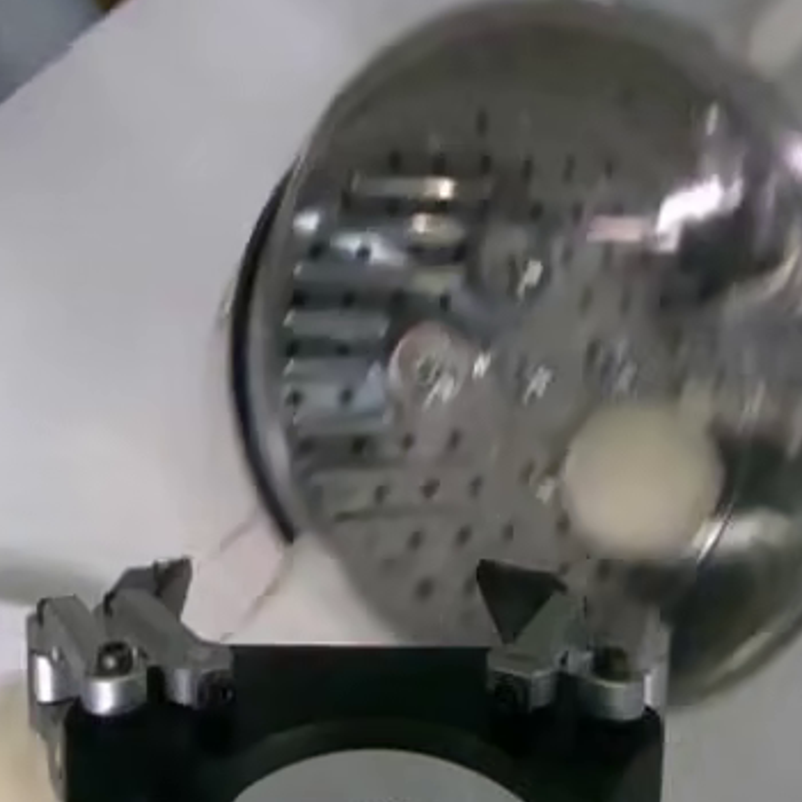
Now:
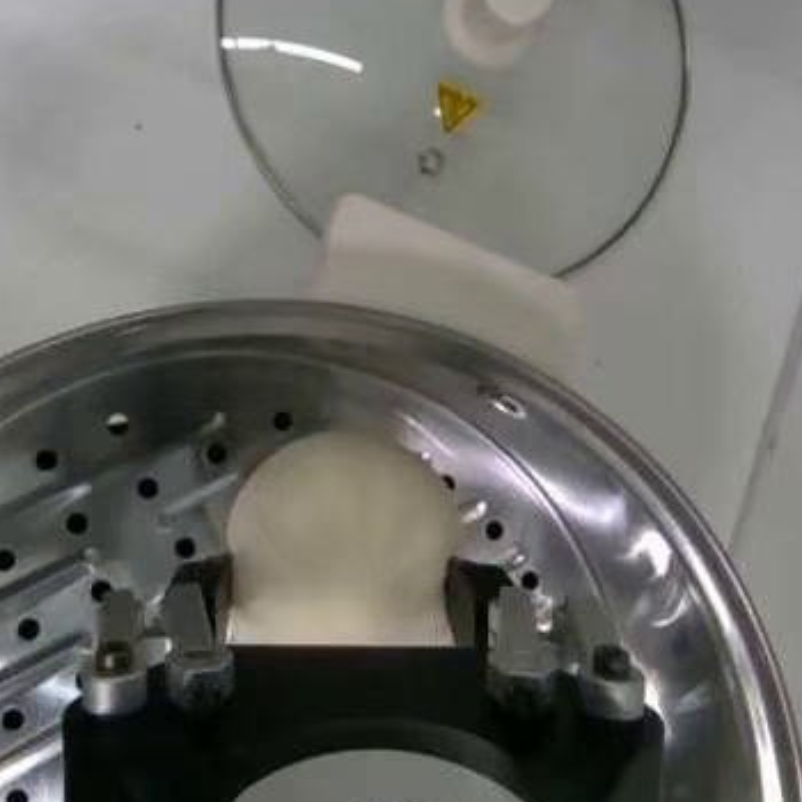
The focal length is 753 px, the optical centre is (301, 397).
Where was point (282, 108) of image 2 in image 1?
hidden
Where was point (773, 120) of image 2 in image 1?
out of view
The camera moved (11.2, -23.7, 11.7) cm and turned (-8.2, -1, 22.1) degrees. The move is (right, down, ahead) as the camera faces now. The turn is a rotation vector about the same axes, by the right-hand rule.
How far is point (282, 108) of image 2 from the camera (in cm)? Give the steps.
Match in image 1: hidden, so can't triangulate
Depth ≈ 41.2 cm
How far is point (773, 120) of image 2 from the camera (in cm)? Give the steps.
Match in image 1: out of view, so can't triangulate
Depth ≈ 47.4 cm
